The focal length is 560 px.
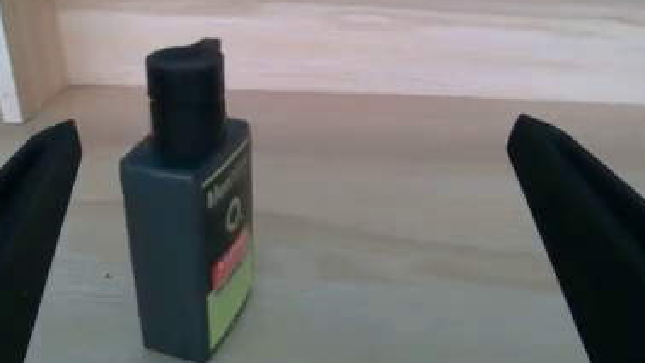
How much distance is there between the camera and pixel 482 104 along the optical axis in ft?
1.809

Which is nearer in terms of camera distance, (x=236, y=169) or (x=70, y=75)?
(x=236, y=169)

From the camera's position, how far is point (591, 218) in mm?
100

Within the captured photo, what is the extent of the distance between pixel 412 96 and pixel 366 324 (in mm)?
317

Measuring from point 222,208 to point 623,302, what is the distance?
16.9 cm

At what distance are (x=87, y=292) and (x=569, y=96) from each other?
0.473 m

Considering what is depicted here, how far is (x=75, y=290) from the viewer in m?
0.301

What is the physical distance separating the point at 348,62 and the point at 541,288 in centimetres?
29.9

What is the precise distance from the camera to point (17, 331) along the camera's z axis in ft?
0.284

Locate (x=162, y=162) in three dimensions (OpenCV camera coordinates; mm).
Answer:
(-63, -7, 216)

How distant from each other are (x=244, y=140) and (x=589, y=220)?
165mm

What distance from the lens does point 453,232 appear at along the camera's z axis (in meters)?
0.370

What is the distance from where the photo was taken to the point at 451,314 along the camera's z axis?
1.005 feet

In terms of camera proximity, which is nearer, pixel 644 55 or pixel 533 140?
pixel 533 140

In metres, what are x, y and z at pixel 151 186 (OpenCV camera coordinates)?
(-0.068, 0.002, 0.215)

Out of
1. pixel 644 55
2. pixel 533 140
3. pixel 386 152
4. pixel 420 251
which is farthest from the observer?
pixel 644 55

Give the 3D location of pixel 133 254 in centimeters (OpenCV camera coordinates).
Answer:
(-8.1, 3.2, 23.4)

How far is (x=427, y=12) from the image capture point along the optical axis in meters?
0.522

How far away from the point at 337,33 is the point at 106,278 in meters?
0.328

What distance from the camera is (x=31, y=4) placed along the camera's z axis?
19.22 inches

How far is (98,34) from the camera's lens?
541 mm

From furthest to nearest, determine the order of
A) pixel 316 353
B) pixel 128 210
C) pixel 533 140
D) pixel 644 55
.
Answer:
pixel 644 55, pixel 316 353, pixel 128 210, pixel 533 140

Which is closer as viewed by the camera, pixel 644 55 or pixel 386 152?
pixel 386 152
